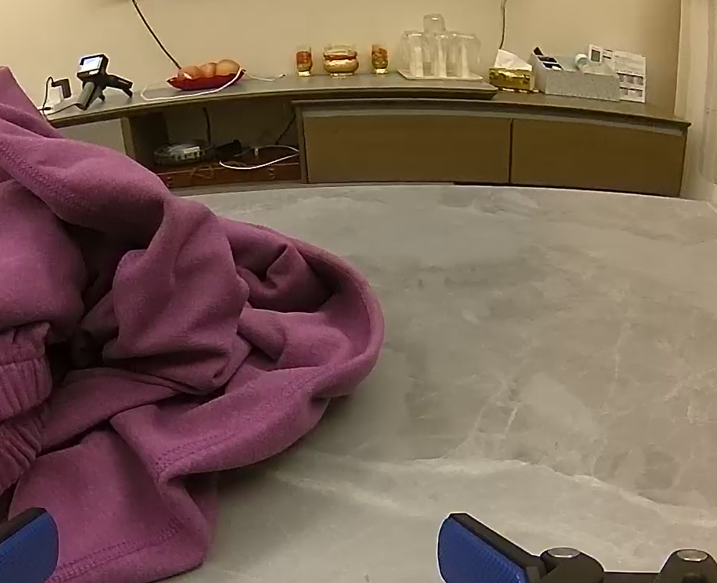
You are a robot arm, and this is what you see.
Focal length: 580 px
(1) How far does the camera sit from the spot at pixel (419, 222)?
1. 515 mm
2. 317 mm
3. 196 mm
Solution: 1. 515 mm
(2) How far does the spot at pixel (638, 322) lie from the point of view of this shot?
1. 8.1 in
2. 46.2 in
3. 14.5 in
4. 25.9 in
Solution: 3. 14.5 in
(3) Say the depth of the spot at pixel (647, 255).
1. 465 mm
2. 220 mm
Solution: 1. 465 mm
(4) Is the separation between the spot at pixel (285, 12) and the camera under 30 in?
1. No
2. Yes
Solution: 1. No
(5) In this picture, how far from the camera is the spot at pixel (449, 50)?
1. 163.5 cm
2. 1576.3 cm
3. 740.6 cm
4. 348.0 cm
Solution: 1. 163.5 cm
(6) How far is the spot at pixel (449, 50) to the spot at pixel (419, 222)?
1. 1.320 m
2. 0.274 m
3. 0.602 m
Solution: 1. 1.320 m
